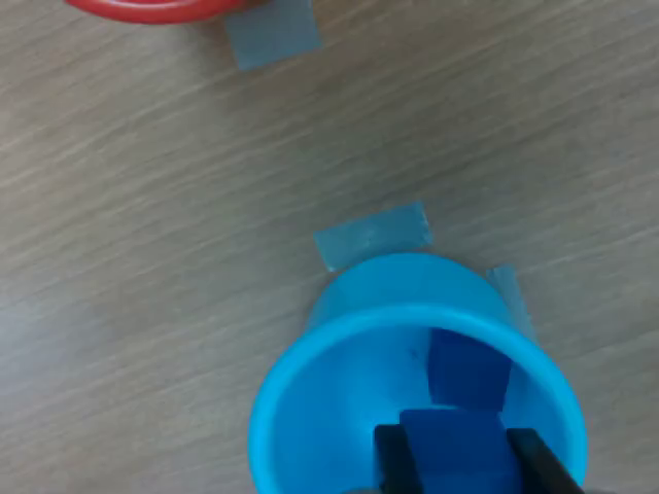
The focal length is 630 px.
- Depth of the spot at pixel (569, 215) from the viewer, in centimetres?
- 23.4cm from the camera.
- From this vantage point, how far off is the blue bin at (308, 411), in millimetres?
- Somewhere near 233mm.
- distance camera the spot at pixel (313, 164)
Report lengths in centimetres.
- It's about 23.8cm away.
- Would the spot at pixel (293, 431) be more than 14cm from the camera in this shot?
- yep
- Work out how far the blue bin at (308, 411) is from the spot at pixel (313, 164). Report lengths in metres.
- Close to 0.092m.
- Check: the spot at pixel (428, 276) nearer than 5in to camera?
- nope
